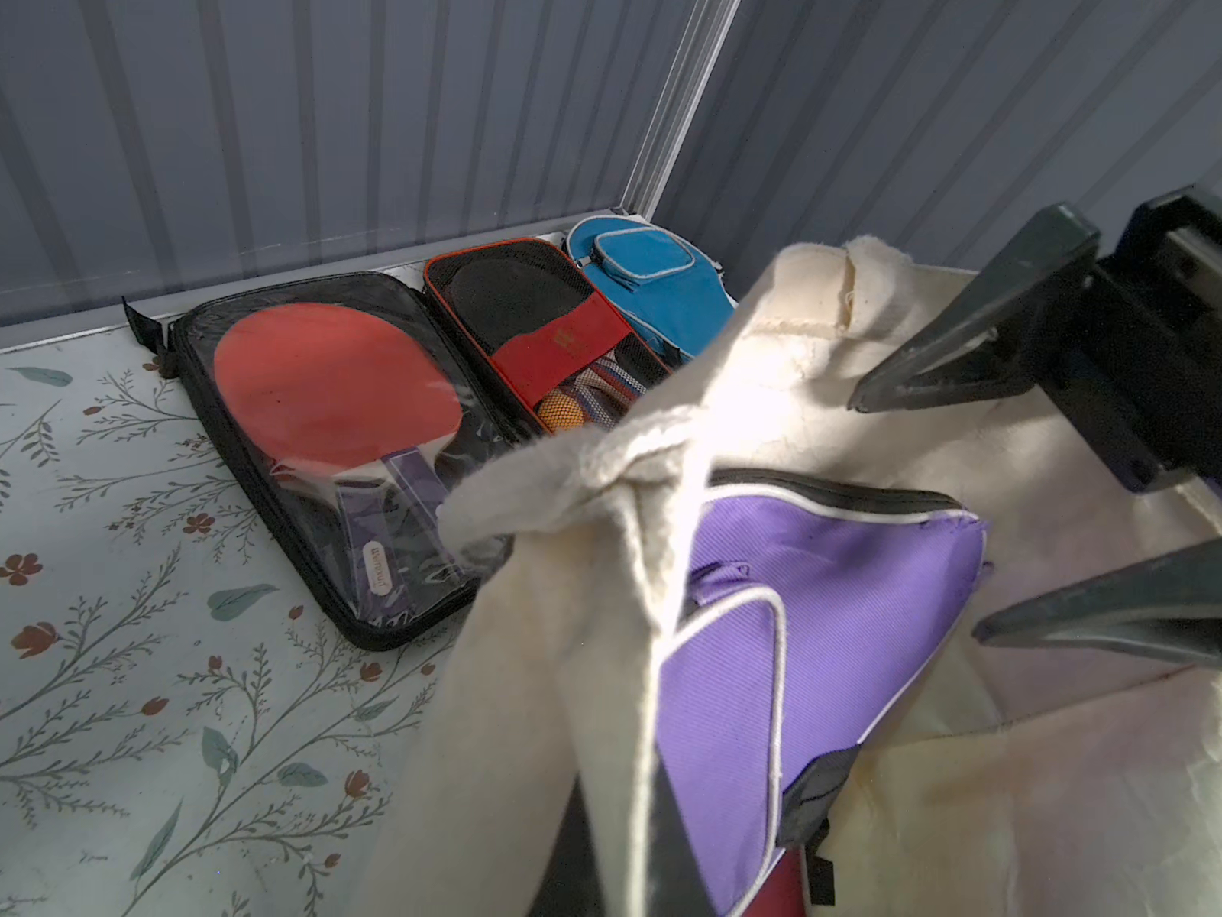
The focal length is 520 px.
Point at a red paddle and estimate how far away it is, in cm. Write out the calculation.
Location: (336, 393)
Opposite edges: (292, 485), (450, 385)
Size in pixels = √((450 − 292)² + (485 − 385)²) = 187 px
Physical size ≈ 13.0 cm
Distance from the camera = focal length × physical size / size in pixels = 520 × 13.0 / 187 = 36.1 cm
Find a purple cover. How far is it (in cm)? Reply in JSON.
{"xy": [871, 581], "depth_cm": 18.8}
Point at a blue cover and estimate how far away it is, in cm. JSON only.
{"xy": [646, 269], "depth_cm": 58.7}
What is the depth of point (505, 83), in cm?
49.7
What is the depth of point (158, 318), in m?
0.374
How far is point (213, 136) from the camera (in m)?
0.357
